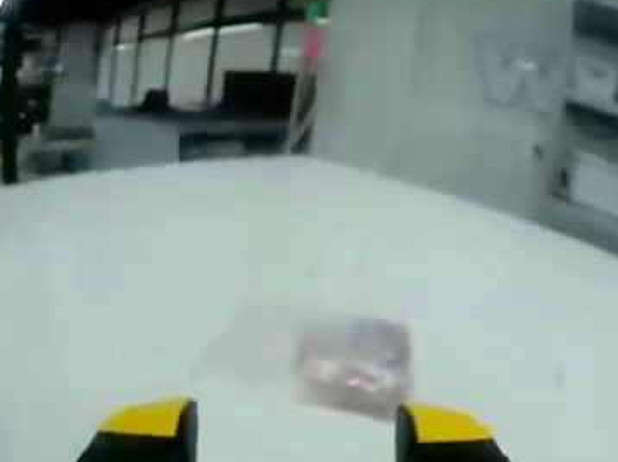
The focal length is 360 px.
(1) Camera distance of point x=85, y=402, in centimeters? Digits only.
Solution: 14.9
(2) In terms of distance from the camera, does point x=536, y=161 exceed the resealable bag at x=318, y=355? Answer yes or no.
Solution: Yes.
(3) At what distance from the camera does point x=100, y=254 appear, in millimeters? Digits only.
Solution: 307
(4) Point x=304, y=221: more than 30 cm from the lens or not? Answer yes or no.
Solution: Yes.
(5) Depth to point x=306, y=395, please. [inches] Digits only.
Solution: 7.6
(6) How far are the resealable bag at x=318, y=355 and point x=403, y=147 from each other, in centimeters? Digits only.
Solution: 314.7
